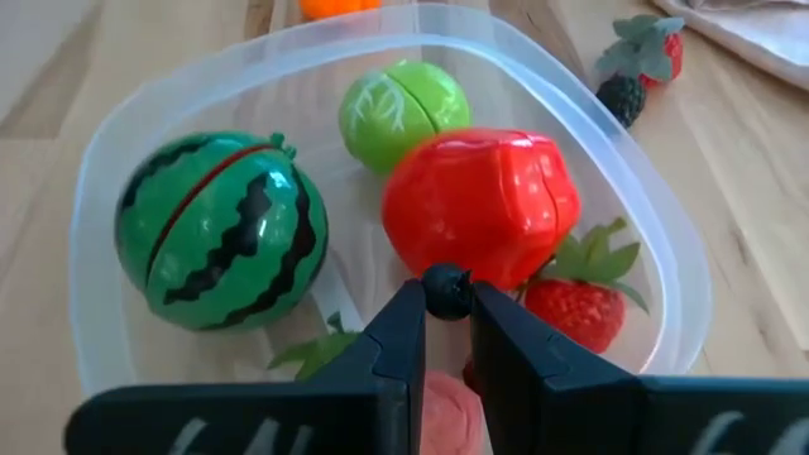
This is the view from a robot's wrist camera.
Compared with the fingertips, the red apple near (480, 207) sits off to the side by 8 mm right.
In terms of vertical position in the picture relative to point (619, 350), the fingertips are further up.
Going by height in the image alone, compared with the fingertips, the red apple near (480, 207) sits higher.
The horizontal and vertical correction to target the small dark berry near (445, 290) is 2 mm left and 4 mm up.
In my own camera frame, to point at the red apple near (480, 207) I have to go up.
